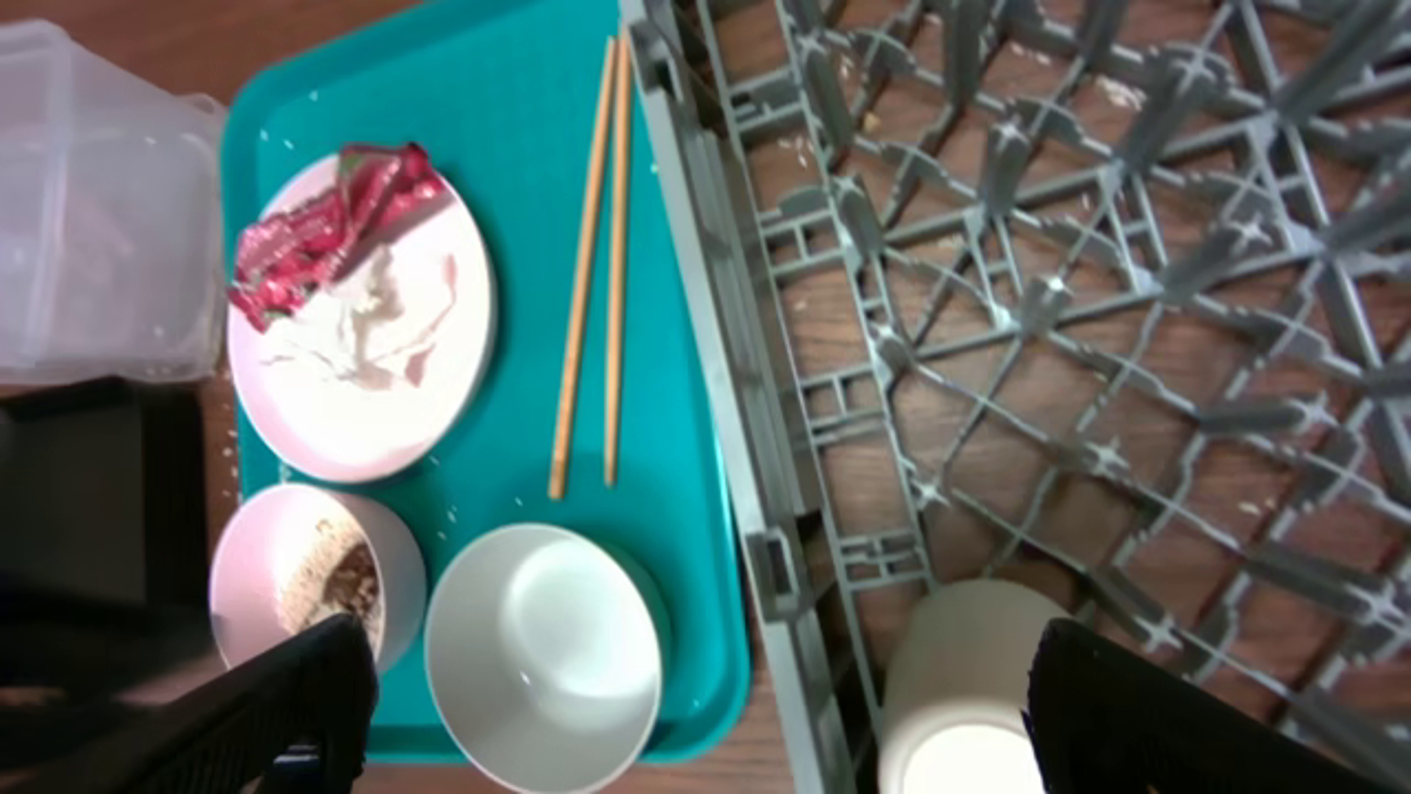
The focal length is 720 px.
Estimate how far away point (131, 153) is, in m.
0.402
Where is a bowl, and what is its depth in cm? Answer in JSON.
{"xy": [545, 618], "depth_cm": 35.8}
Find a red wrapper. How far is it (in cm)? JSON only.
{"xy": [296, 245], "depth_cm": 39.2}
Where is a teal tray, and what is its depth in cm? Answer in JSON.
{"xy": [464, 78], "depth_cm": 40.5}
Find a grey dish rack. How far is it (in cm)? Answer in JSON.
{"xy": [1231, 106], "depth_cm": 26.8}
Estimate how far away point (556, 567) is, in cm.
35.3
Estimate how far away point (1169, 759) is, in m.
0.068
